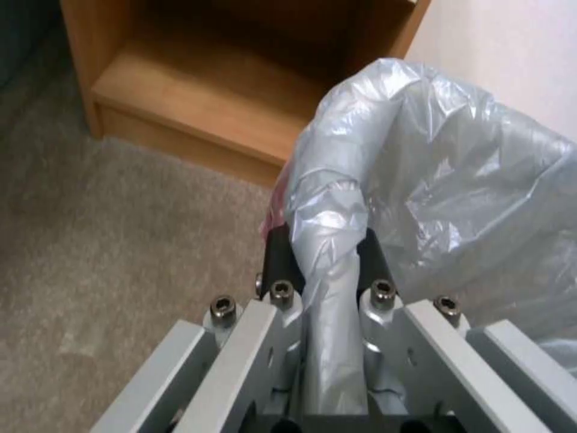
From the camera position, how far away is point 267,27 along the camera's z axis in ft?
1.939

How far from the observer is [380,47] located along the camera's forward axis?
1.229ft

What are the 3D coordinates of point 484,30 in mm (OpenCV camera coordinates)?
(411, -294, 609)

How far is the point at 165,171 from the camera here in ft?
1.472

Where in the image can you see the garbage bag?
(432,168)

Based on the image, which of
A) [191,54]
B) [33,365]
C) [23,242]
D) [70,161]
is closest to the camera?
[33,365]

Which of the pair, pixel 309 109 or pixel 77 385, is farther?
pixel 309 109

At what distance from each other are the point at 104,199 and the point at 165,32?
0.789 ft

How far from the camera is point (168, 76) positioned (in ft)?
1.484

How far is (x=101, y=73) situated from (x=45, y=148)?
112 mm

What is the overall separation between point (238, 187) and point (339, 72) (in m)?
0.268

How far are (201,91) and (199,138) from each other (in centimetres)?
6.3

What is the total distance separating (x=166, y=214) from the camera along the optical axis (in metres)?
0.419

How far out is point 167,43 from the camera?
0.485 m

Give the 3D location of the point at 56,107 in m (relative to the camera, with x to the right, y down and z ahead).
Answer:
(-0.353, -0.125, 0.445)

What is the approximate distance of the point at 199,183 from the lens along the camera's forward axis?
457mm

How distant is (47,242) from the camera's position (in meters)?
0.360

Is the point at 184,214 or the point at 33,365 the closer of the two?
the point at 33,365
